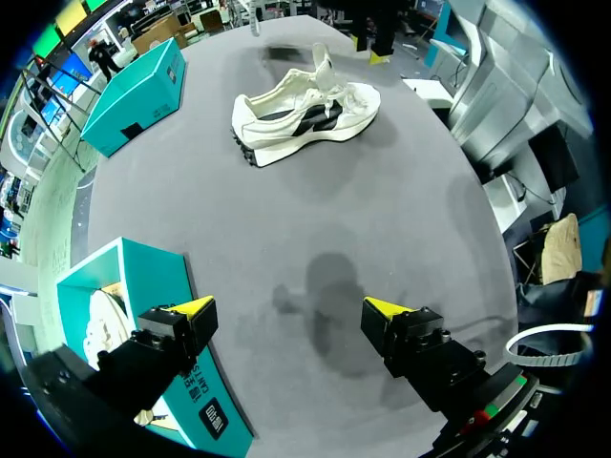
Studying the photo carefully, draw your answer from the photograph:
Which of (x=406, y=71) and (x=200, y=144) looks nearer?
(x=200, y=144)

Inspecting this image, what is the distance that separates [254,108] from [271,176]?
0.396ft

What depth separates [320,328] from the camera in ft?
0.866

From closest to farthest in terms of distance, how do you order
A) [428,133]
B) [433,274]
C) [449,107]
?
[433,274] → [428,133] → [449,107]

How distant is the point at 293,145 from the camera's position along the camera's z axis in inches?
12.72

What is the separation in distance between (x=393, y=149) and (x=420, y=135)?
0.094 metres

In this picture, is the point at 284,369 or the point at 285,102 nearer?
the point at 284,369

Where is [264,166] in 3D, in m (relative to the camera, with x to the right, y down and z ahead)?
(-0.059, -0.107, 0.335)

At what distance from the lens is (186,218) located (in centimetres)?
31.8

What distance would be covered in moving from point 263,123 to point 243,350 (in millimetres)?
338

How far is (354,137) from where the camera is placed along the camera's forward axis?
0.343 m

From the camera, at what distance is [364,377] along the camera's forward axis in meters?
0.238

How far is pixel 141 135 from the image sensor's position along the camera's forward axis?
15.39 inches

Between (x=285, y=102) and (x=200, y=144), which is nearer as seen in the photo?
(x=285, y=102)

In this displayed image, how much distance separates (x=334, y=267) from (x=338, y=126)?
23.2 centimetres

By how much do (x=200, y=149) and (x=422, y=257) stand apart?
1.497 ft

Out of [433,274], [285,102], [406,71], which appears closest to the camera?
[433,274]

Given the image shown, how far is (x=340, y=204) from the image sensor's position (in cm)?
31.0

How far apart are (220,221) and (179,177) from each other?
0.470 ft

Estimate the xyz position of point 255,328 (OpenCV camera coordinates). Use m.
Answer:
(-0.064, 0.148, 0.268)

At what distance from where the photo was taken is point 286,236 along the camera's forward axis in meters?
0.302

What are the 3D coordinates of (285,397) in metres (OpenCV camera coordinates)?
(-0.020, 0.266, 0.235)

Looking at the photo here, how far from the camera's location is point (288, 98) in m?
0.299
